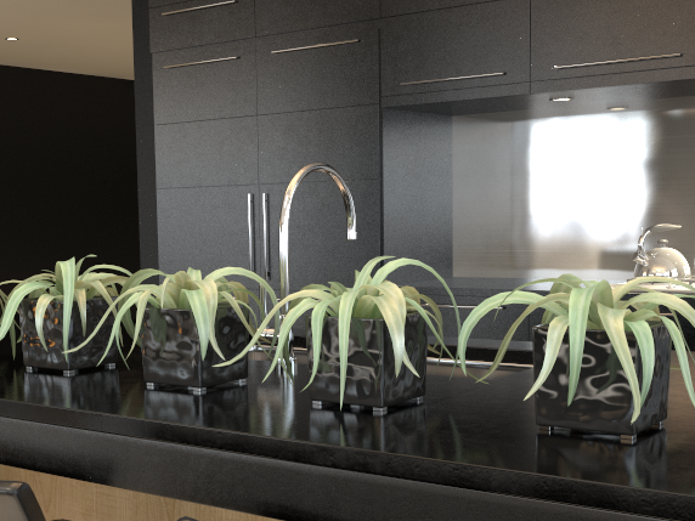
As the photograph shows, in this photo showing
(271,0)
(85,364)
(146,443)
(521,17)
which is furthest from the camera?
(271,0)

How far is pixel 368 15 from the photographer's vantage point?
5.01 metres

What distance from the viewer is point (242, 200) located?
5.46 meters

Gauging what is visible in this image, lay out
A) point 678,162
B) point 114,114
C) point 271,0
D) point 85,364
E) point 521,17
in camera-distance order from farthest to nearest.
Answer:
point 114,114 > point 271,0 > point 678,162 > point 521,17 > point 85,364

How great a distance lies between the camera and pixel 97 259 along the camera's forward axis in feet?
33.7

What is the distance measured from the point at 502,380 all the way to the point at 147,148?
4.16m

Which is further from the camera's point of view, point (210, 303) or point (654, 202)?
point (654, 202)

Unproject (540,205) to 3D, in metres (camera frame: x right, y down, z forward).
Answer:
(0.92, -0.26, 5.34)

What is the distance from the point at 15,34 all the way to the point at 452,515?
7.26 meters

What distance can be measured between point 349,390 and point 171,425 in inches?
11.6

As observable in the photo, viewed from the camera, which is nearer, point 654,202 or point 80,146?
point 654,202

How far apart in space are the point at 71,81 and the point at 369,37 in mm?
5695

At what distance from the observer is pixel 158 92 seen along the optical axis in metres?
5.74

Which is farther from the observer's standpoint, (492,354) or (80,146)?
(80,146)

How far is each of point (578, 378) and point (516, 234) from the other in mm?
3942

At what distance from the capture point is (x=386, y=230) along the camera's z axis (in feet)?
16.6

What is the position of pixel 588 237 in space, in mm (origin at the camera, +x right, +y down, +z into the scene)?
(1129, -103, 5214)

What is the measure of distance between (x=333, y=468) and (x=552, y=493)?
0.31m

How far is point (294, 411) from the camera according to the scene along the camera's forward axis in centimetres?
170

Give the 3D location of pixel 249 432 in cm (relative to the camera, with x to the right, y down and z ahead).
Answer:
(-14, 25, 153)

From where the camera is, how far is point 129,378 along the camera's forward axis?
2.06 m

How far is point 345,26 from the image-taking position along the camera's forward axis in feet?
16.7

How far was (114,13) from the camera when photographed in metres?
7.21
